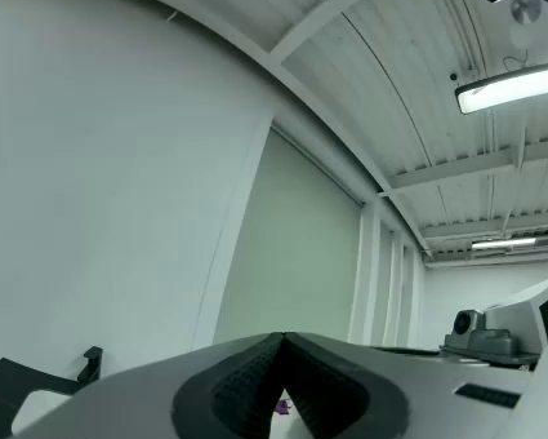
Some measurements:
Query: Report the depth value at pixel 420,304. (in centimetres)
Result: 346.4 cm
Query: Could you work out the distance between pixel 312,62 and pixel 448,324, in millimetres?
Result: 5428 mm
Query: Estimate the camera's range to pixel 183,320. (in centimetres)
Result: 76.0 cm
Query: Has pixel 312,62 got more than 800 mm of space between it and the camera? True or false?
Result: True
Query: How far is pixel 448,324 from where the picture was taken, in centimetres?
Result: 310.1 cm
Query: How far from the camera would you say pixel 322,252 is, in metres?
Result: 1.736 m
